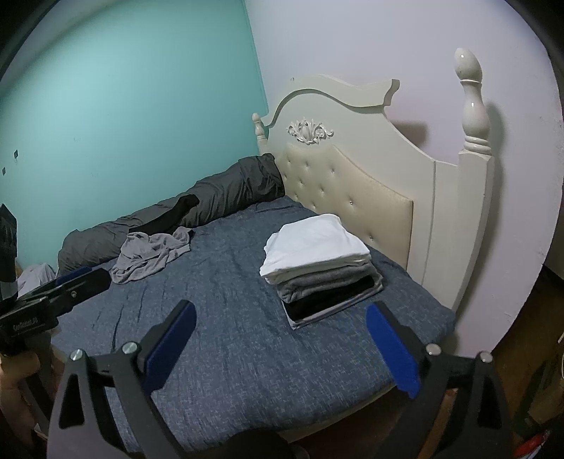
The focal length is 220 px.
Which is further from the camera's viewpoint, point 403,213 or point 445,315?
point 403,213

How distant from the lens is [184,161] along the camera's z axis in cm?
130.3

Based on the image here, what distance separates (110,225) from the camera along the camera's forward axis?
1.131 metres

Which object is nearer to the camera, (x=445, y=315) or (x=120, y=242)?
(x=445, y=315)

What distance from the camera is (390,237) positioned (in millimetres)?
572

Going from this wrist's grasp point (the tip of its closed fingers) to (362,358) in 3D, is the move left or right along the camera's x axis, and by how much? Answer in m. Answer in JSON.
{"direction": "right", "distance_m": 0.157}

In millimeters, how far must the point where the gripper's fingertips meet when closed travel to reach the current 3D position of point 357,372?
330

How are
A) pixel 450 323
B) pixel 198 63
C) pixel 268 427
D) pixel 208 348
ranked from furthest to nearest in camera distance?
pixel 198 63, pixel 208 348, pixel 450 323, pixel 268 427

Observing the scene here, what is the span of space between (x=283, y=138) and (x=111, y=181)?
121.5 cm

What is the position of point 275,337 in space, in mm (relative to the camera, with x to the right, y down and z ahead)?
(-16, 217, 462)

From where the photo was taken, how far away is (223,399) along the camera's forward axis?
0.324 meters

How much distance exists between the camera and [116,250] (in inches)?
41.63

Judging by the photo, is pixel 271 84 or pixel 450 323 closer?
pixel 450 323

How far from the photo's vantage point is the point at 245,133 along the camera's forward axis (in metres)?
1.387

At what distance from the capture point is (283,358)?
40.4 cm

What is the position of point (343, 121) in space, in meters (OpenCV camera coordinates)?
(0.187, -0.370, 0.578)

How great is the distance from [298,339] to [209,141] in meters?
1.365

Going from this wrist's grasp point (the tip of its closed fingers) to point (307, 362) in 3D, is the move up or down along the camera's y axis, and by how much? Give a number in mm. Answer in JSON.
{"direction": "down", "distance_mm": 205}

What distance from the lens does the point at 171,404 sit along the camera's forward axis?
313 mm

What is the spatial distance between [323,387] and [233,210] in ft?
3.599

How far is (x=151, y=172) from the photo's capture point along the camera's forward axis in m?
1.237

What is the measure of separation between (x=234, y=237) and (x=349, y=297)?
27.03 inches

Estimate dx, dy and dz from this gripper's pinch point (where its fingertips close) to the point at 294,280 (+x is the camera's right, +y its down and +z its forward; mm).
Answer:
(24, 45, 320)

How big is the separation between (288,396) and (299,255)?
0.938ft

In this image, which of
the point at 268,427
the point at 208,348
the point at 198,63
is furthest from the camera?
the point at 198,63

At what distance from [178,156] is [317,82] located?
1.083m

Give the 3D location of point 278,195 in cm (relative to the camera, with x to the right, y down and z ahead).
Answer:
(-2.4, -27.1, 126.5)
